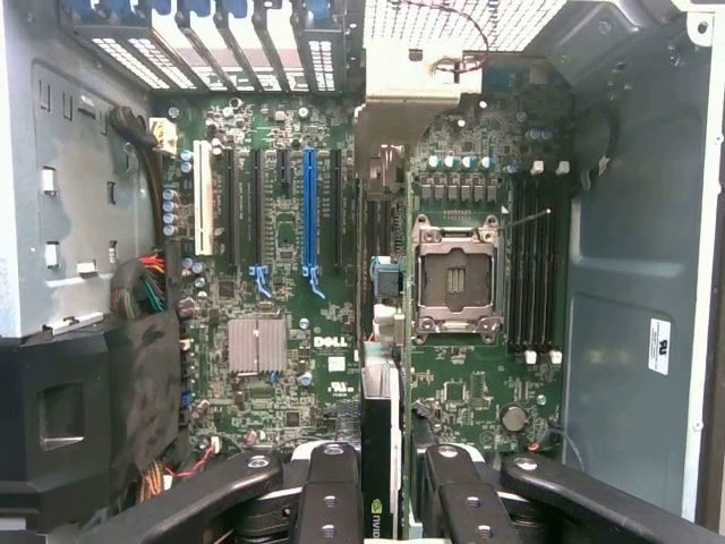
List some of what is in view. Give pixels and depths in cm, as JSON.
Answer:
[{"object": "motherboard", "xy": [283, 285], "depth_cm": 35.4}, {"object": "gpu", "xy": [380, 442], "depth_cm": 11.8}]

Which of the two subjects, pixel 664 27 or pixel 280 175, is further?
pixel 280 175

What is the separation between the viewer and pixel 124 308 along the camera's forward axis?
0.284 m

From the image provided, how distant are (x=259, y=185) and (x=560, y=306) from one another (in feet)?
0.844

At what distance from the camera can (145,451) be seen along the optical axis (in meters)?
0.284

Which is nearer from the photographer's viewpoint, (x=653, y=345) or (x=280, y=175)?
(x=653, y=345)

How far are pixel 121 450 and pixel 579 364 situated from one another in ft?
1.050

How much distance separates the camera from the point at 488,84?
341 mm

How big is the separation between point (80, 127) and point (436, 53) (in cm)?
23.3

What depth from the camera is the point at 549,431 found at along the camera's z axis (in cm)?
35.9

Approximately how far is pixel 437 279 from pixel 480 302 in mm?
40

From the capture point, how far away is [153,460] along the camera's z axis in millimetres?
297

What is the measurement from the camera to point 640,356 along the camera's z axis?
27.0cm

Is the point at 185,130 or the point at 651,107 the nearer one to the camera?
the point at 651,107

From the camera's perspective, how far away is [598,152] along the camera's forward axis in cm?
31.5

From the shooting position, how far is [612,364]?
11.78 inches

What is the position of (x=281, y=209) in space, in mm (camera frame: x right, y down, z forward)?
(-63, -53, 350)

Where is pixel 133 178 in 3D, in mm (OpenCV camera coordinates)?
(-164, -71, 317)
